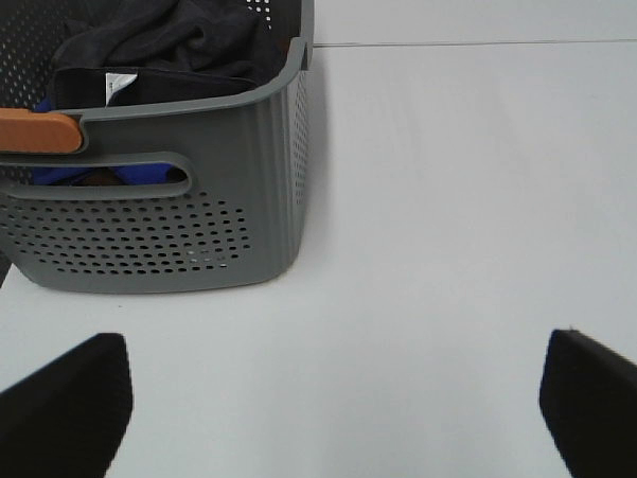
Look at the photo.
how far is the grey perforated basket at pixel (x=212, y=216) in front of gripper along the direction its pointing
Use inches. 9.6 in or so.
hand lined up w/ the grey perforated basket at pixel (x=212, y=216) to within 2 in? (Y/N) N
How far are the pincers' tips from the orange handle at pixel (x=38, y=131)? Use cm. The gap is 24.9 cm.
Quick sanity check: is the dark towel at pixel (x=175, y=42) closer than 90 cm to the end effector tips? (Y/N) Y
